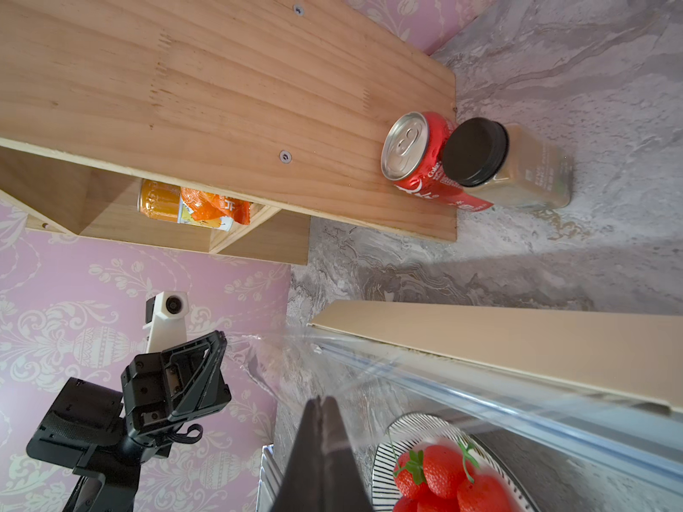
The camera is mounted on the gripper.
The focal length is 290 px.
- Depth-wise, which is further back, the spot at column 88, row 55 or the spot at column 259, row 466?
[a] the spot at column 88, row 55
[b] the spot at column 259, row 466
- [b] the spot at column 259, row 466
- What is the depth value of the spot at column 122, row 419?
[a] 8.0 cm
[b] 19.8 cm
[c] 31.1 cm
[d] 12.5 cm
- [c] 31.1 cm
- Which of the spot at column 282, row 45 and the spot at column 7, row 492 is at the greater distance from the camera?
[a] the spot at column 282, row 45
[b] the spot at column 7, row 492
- [b] the spot at column 7, row 492
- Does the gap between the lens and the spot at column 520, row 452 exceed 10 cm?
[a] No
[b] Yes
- [b] Yes
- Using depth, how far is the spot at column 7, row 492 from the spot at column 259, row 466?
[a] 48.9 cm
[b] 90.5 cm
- [a] 48.9 cm
